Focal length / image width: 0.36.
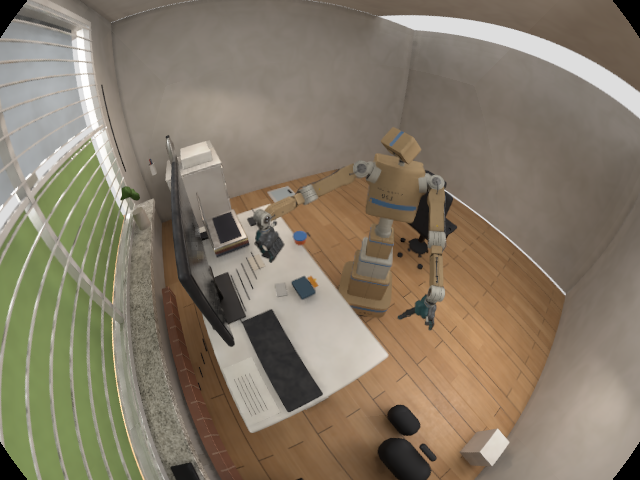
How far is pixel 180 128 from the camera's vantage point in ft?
7.581

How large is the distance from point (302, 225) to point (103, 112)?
8.888 feet

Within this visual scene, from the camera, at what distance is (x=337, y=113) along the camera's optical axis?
343.1 centimetres

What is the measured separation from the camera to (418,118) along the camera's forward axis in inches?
151.15

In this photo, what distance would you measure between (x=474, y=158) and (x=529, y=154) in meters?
1.052

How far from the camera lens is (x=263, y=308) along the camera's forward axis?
1.300 metres

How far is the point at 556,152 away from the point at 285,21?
4.190 metres

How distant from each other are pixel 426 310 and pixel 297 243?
3.334ft

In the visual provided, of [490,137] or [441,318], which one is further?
[490,137]

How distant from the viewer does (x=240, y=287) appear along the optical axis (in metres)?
1.396

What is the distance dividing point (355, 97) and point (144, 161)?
3.442 metres

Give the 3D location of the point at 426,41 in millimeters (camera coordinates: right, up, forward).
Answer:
(1984, 3698, 2767)

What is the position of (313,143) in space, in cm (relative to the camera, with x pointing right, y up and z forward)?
(-10.9, 162.1, 359.7)

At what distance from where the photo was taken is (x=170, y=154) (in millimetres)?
2000

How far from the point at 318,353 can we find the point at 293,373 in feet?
0.581

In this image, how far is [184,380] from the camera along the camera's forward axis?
130.1cm

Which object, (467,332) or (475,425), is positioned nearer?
(475,425)

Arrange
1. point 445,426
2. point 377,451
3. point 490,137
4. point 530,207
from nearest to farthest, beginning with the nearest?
point 377,451, point 445,426, point 530,207, point 490,137

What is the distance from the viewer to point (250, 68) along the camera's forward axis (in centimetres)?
228.4

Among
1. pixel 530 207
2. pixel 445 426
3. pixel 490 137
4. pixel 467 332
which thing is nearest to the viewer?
pixel 445 426

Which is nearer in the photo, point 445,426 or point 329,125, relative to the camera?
point 445,426

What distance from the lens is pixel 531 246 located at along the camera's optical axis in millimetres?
2657

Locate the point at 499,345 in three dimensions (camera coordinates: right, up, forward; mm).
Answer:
(1946, -1144, 1743)
